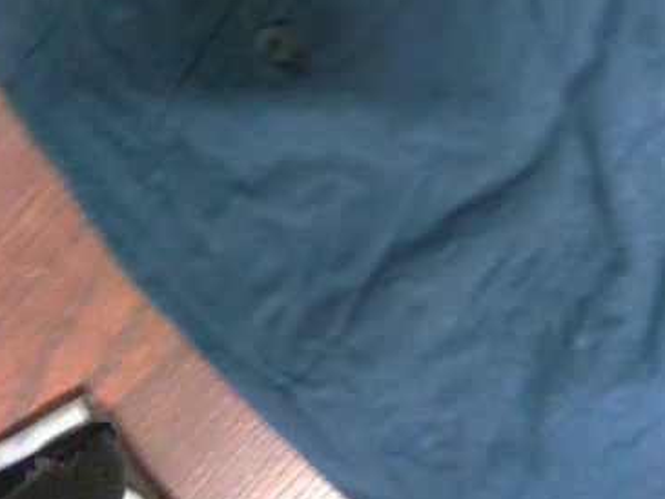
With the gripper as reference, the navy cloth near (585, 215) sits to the right.
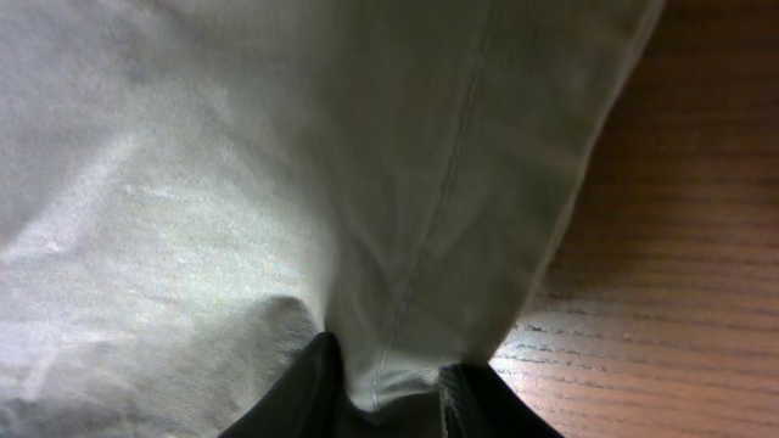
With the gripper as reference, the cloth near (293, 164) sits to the left.
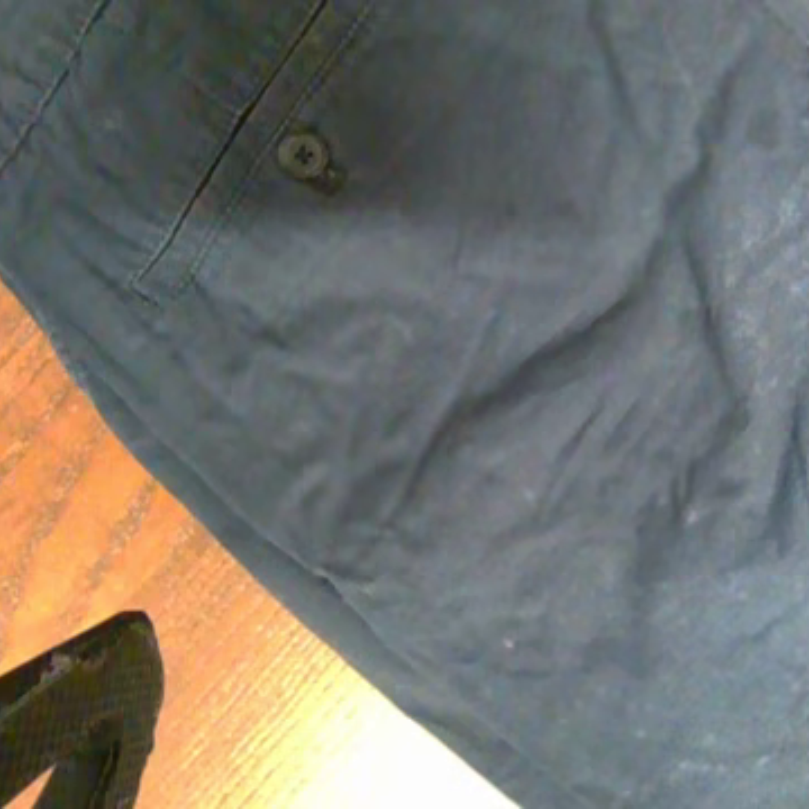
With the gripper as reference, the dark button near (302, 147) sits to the left.
